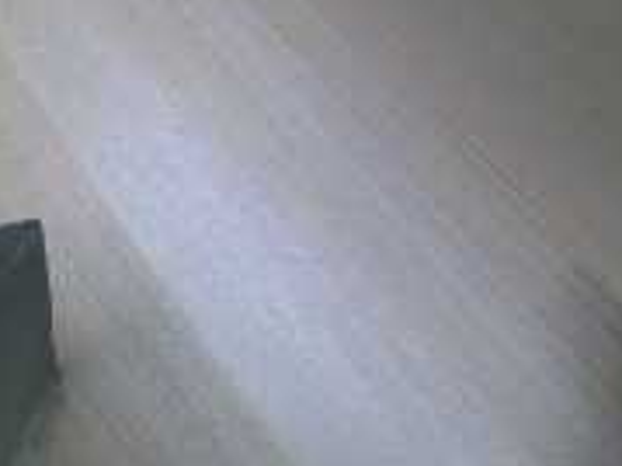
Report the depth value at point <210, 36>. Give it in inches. 5.2 inches.
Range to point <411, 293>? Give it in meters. 0.110 meters.
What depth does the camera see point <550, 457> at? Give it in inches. 3.9 inches.
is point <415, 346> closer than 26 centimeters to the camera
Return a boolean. True
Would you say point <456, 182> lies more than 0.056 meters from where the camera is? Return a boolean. True
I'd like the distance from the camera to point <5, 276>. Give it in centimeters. 7.7 centimeters.
